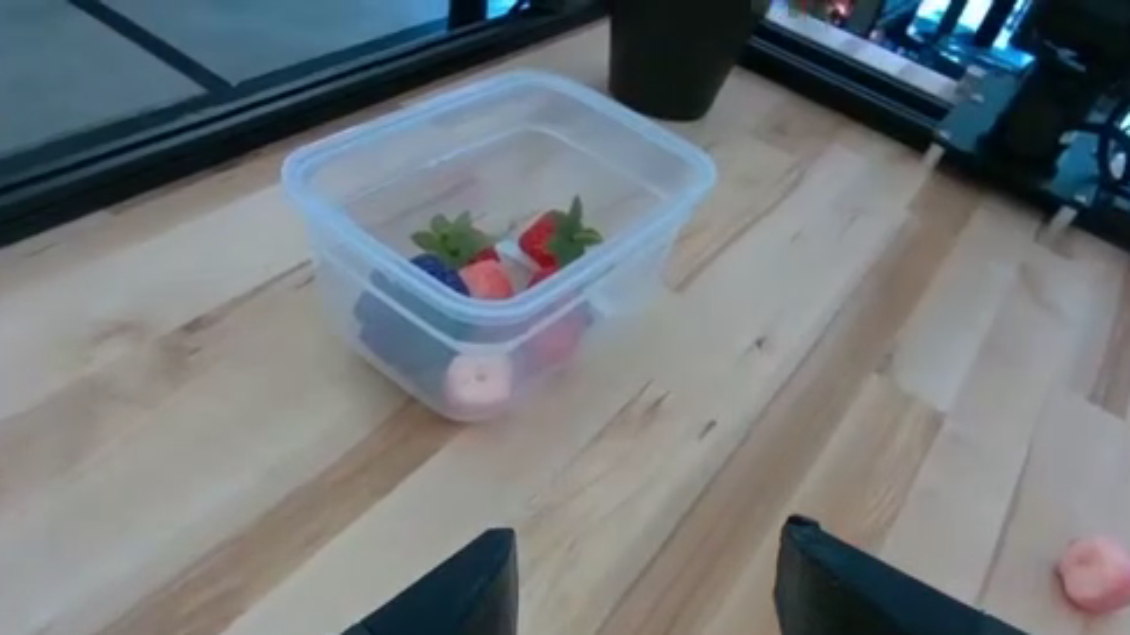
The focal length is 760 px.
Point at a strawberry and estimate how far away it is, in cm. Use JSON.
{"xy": [556, 240], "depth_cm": 38.9}
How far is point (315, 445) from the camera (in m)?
0.31
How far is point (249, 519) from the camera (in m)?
0.28
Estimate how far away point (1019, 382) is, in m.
0.43
